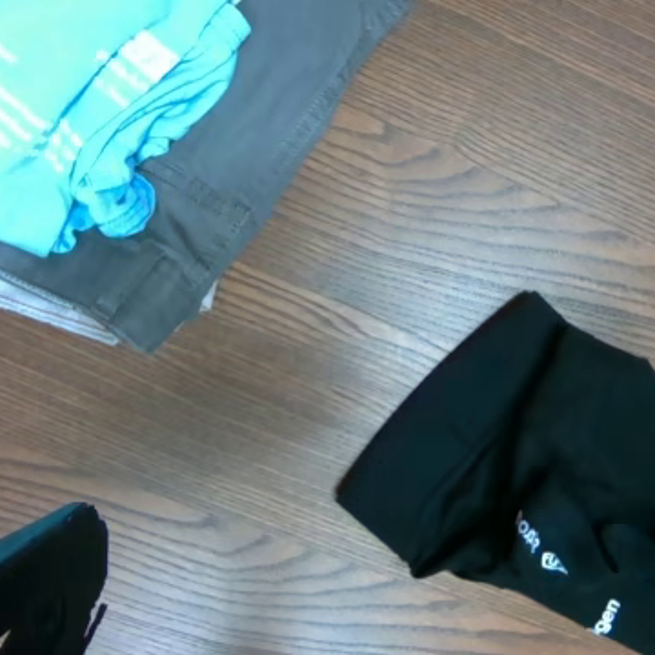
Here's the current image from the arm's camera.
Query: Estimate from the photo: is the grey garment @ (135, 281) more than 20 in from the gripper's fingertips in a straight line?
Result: nope
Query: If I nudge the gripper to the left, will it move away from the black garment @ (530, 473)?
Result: yep
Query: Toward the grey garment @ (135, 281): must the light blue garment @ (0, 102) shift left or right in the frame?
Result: right
